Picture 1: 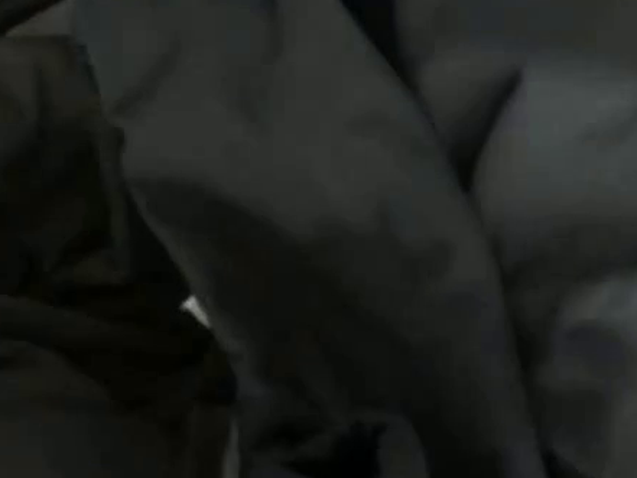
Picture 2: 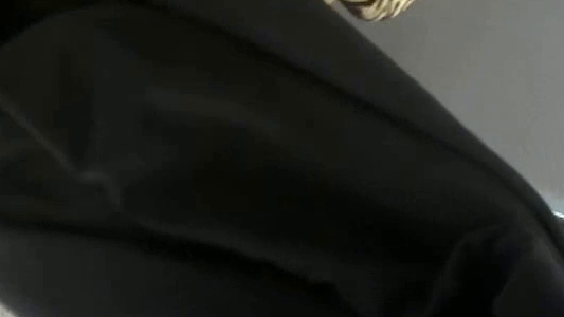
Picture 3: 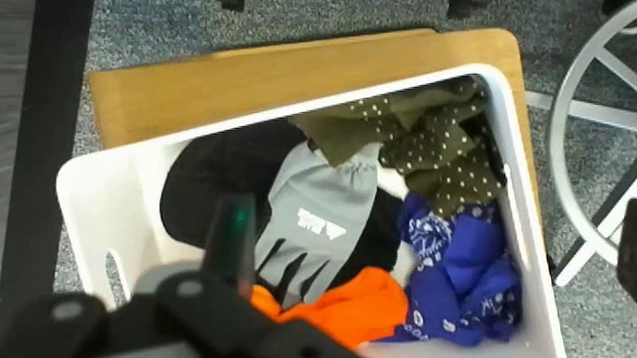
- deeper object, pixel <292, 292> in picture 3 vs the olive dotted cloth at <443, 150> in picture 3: pixel <292, 292> in picture 3
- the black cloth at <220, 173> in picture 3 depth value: 27.1 inches
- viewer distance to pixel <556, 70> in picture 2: 27.9 inches
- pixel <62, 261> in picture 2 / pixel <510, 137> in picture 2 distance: 25.5 inches
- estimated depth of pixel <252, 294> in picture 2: 6.1 inches
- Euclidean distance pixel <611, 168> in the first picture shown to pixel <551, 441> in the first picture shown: 2.0 inches
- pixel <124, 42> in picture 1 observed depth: 8.3 inches
